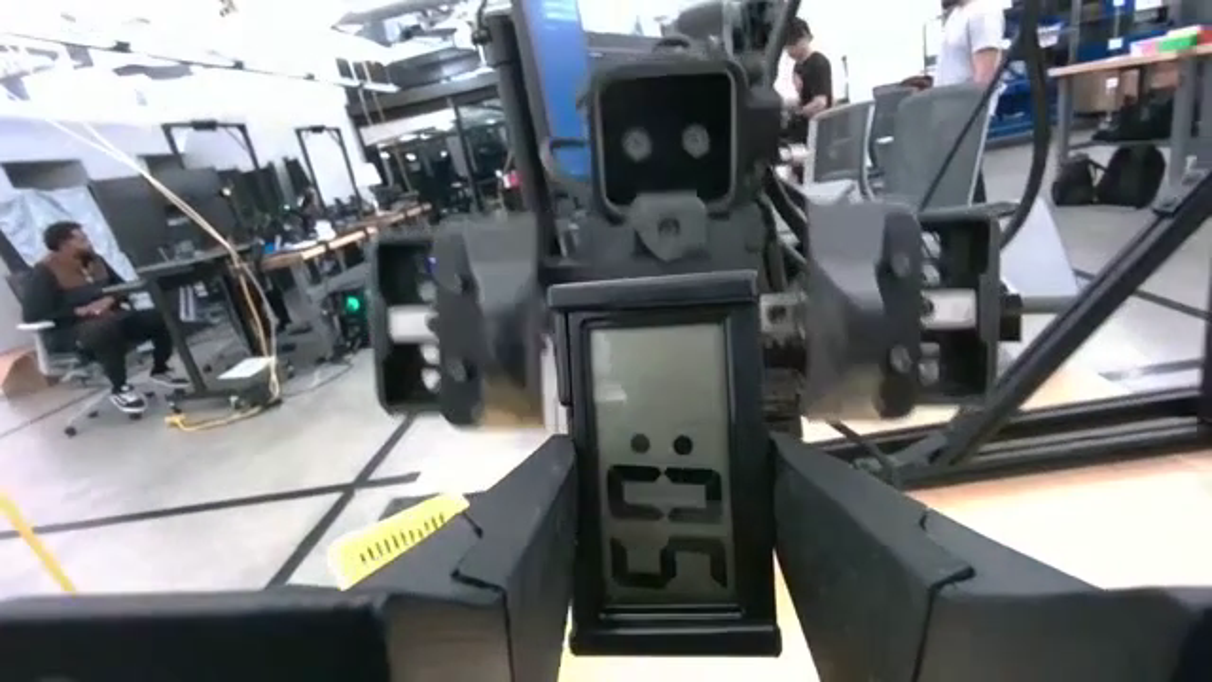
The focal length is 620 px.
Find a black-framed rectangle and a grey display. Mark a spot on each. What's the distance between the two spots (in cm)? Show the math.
Black-framed rectangle: pixel (658, 624), depth ≈ 9.4 cm
Grey display: pixel (658, 413), depth ≈ 9.7 cm
Gap across the image ≈ 3.2 cm
Depth gap = 9.7 - 9.4 = 0.3 cm
Distance = √(gap across the image² + depth gap²) = √(3.2² + 0.3²) = 3.2 cm
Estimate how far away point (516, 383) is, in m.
0.153
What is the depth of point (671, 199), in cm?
19.1
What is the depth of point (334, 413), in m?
3.504
